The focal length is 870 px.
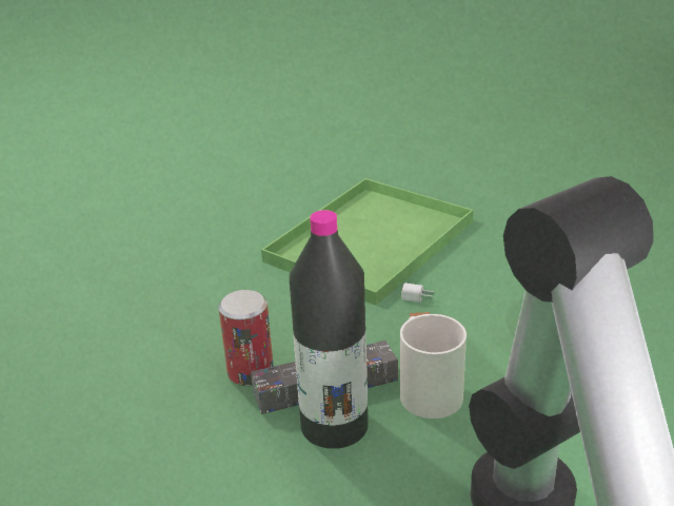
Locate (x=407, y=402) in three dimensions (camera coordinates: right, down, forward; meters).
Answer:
(0.092, 0.196, 1.151)

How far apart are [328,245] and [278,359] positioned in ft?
1.09

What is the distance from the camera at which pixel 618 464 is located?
2.301ft

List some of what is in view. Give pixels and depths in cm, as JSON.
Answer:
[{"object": "tray", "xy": [380, 233], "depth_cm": 154.2}, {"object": "mug", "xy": [432, 372], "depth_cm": 110.2}, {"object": "bottle", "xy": [330, 337], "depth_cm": 101.0}, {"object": "charger", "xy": [415, 293], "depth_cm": 135.2}]

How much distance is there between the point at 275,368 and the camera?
46.48 inches

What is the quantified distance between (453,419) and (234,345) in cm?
30.5

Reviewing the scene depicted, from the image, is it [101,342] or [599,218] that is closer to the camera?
[599,218]

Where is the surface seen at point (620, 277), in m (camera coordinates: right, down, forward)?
(0.244, 0.021, 0.759)

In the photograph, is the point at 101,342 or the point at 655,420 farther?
the point at 101,342

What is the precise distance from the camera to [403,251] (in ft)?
4.88

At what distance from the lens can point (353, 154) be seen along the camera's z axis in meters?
1.83

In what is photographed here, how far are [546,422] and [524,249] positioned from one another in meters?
0.21

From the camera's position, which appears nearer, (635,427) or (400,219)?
(635,427)

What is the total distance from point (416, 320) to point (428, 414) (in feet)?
0.40

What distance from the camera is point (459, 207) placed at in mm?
1568

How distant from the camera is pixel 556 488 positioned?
38.94 inches

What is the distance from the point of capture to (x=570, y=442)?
1098mm

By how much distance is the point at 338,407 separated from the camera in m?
1.07
